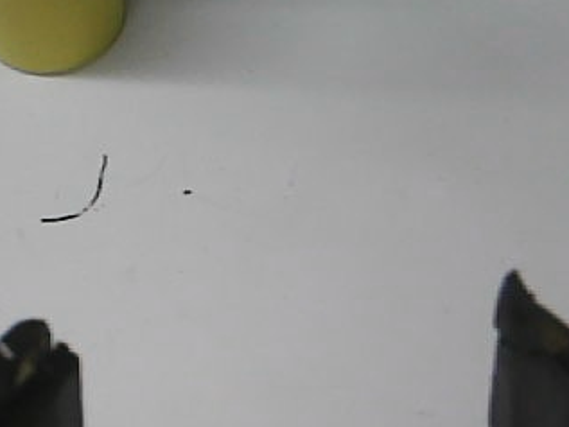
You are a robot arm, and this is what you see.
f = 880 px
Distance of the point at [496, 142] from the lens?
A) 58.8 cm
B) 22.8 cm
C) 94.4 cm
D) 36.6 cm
D

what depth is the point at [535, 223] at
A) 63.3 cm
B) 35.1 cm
B

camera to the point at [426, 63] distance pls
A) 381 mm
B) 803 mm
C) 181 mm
A

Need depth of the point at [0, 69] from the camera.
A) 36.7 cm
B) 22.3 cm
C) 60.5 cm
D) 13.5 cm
A

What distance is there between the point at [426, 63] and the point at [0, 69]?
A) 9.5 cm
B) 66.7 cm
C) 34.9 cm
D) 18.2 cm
D

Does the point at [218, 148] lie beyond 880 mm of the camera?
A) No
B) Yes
A

